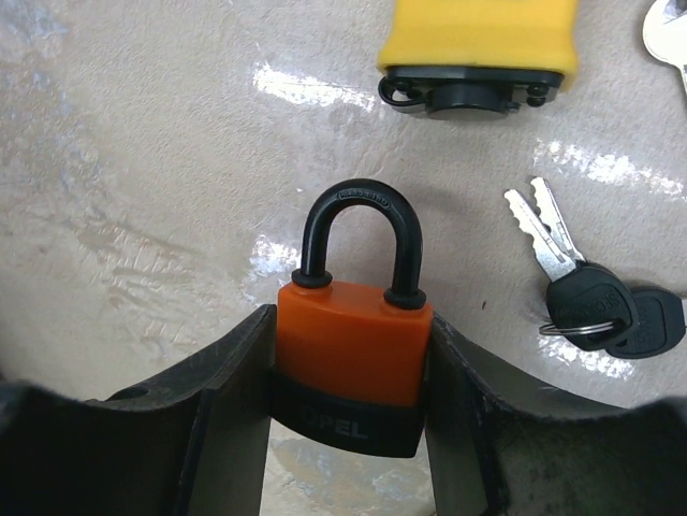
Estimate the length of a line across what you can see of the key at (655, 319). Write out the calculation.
True size ≈ 2.2 cm
Endpoints: (638, 358), (669, 291)
Size in pixels = sqrt((669 - 638)^2 + (358 - 291)^2) = 74 px
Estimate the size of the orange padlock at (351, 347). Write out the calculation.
True size ≈ 6.9 cm
Endpoints: (343, 448), (365, 179)
Size in pixels = sqrt((365 - 343)^2 + (448 - 179)^2) = 270 px
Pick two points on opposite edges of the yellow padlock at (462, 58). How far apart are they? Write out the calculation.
True size ≈ 4.7 cm
Endpoints: (379, 58), (576, 58)
Size in pixels = 576 - 379 = 197 px
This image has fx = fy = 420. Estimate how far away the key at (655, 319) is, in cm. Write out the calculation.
Depth = focal length * true size / size in pixels = 420 * 2.2 / 74 = 12.5 cm
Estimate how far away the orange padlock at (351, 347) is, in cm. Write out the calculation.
Depth = focal length * true size / size in pixels = 420 * 6.9 / 270 = 10.7 cm
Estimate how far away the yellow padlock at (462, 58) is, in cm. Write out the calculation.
Depth = focal length * true size / size in pixels = 420 * 4.7 / 197 = 10.0 cm
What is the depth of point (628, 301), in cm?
11.8
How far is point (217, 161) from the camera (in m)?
0.158
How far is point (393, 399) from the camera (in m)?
0.102
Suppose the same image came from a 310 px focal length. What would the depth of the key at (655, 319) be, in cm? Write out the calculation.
Depth = focal length * true size / size in pixels = 310 * 2.2 / 74 = 9.2 cm
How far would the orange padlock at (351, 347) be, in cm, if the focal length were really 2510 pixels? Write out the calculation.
Depth = focal length * true size / size in pixels = 2510 * 6.9 / 270 = 64.1 cm
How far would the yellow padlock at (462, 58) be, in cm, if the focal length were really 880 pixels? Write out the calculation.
Depth = focal length * true size / size in pixels = 880 * 4.7 / 197 = 21.0 cm
